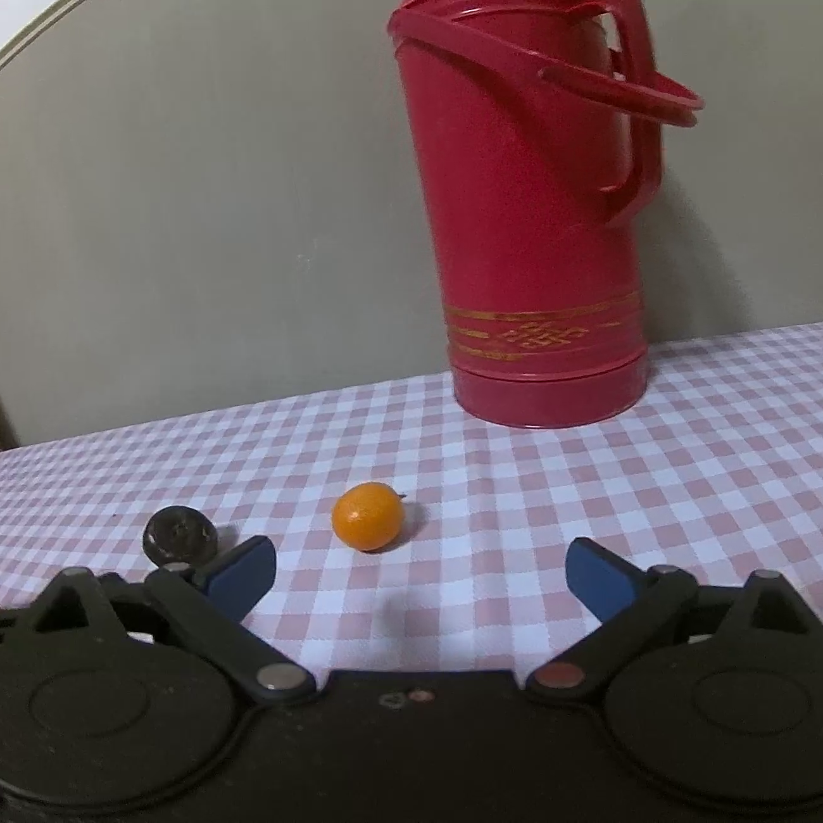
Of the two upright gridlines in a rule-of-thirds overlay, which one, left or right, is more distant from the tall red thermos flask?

left

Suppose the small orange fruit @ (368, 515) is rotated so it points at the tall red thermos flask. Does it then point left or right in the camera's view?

right

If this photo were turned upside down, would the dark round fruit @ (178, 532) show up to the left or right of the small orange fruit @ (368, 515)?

right

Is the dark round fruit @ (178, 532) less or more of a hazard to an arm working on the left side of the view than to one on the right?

more

